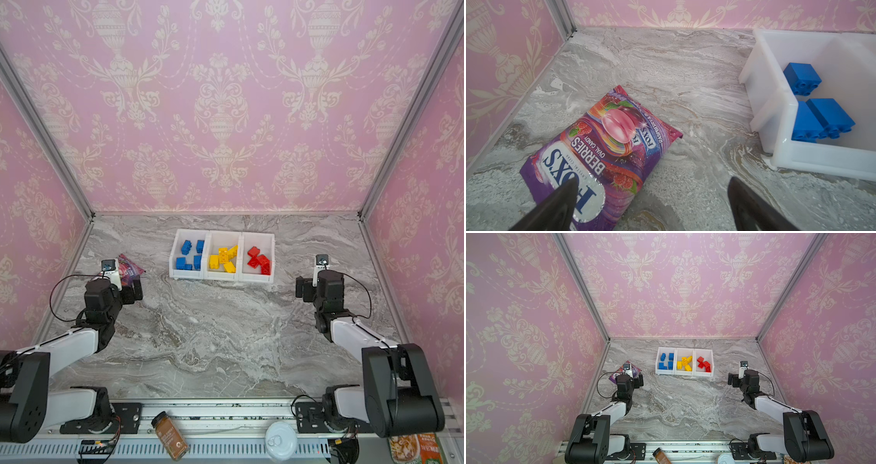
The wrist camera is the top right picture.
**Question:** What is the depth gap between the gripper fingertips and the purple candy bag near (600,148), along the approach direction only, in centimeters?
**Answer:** 7.2 centimeters more.

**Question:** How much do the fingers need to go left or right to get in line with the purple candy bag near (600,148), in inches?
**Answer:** Should be 2.3 inches to the left.

